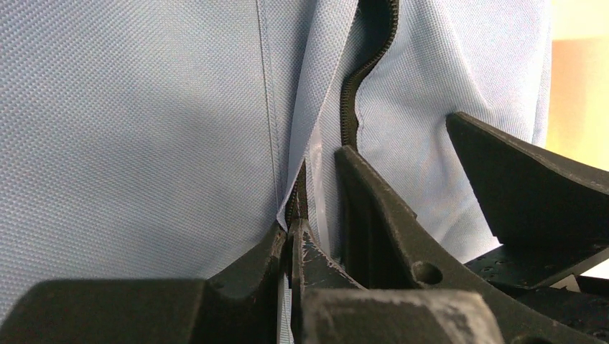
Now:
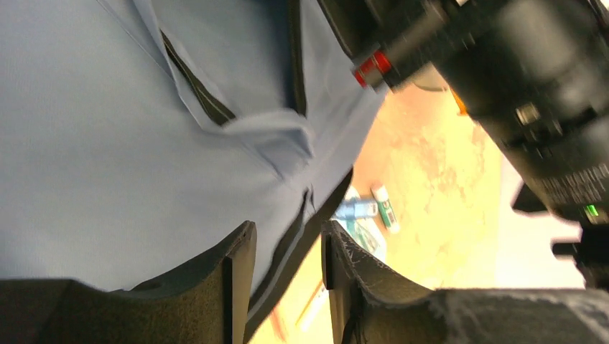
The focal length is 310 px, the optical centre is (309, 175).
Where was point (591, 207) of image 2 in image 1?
out of view
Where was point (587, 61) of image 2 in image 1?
out of view
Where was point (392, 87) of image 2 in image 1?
moved
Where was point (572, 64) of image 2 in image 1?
out of view
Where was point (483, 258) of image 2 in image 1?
out of view
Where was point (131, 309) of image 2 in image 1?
on the gripper
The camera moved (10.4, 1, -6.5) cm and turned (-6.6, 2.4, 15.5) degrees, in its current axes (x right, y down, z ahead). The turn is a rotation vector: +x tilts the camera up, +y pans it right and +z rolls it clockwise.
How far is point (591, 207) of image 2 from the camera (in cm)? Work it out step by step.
Match in image 1: out of view, so can't triangulate
Depth by eye ≈ 13.2 cm
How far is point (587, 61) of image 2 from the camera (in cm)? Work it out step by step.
Match in image 1: out of view, so can't triangulate
Depth by eye ≈ 11.2 cm
